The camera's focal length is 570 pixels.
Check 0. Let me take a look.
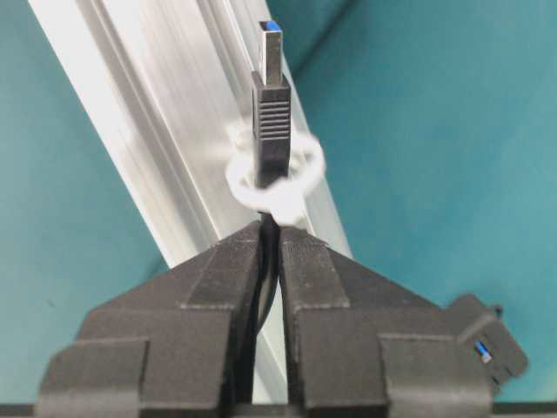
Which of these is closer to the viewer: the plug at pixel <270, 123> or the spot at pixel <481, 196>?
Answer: The plug at pixel <270, 123> is closer to the camera.
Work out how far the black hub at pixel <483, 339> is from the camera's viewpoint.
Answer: It's roughly 24.7 cm from the lens.
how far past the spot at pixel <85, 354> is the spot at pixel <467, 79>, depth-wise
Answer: 14.2 cm.
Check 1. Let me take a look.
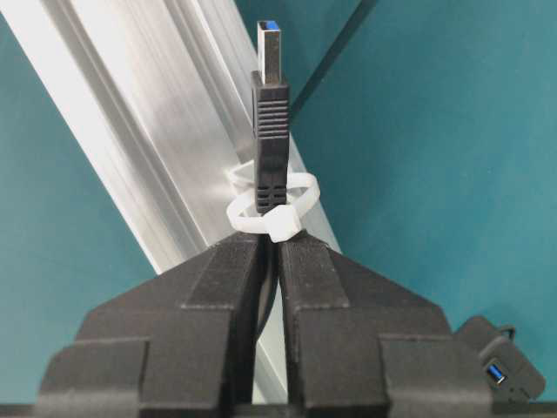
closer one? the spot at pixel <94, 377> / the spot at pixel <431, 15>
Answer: It's the spot at pixel <94, 377>.
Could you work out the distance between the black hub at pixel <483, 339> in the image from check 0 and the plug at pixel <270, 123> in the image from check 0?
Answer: Looks like 16.0 cm.
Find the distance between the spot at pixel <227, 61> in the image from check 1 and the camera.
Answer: It's roughly 17.4 cm from the lens.
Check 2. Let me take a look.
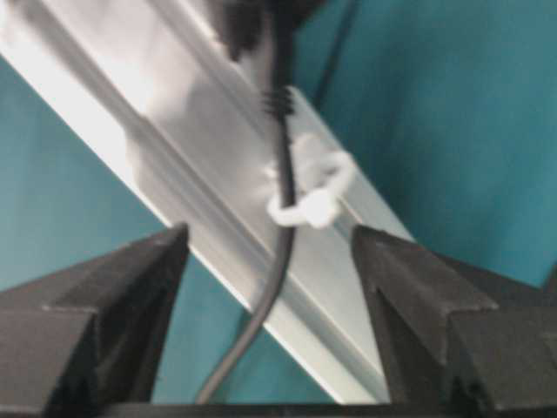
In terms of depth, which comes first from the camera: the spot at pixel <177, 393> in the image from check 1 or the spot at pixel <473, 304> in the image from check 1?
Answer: The spot at pixel <177, 393> in the image from check 1 is the nearer one.
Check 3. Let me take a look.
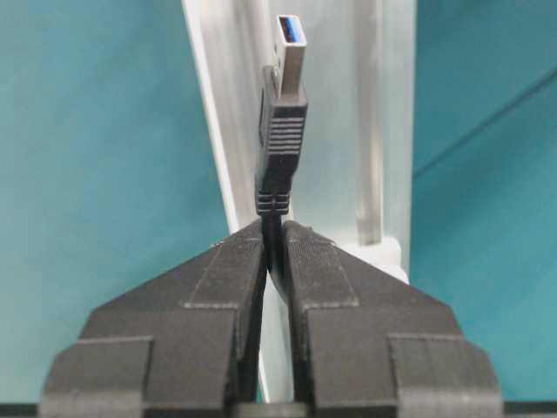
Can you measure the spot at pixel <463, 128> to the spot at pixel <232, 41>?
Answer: About 8.4 cm.
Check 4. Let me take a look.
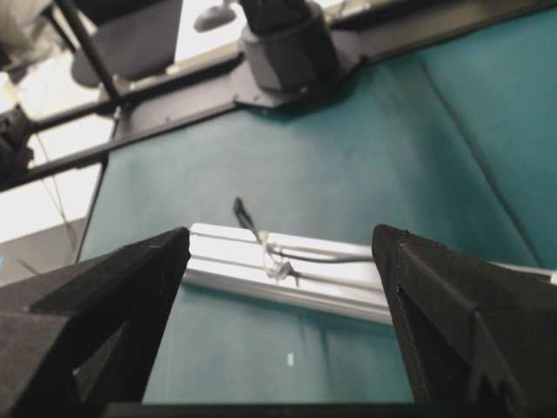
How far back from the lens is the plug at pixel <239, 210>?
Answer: It's about 64.5 cm away.
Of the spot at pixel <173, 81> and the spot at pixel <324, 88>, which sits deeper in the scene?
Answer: The spot at pixel <173, 81>.
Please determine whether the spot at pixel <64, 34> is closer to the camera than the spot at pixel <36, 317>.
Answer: No.
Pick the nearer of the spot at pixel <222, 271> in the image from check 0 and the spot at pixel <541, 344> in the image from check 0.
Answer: Pretty sure it's the spot at pixel <222, 271> in the image from check 0.
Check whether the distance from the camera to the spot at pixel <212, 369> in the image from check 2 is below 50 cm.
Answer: Yes.
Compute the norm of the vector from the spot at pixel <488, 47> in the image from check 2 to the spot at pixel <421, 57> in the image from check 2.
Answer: About 2.8 cm.
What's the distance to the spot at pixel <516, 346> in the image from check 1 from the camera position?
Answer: Close to 27.2 cm.
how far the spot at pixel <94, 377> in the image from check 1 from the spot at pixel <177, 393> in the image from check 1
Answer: Just about 1.1 cm.
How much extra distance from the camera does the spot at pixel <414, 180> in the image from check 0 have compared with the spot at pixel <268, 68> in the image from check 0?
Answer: Around 9.1 cm deeper.
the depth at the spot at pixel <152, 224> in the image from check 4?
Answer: Approximately 68.2 cm.
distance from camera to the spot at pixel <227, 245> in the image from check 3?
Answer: Roughly 12.9 cm from the viewpoint.
